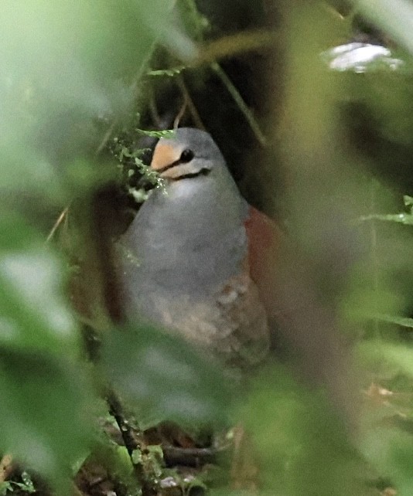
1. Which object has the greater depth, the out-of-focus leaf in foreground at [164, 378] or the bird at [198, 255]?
The bird
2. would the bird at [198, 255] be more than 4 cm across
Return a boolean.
True
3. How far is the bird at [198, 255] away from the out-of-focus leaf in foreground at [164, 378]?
About 23.0 cm
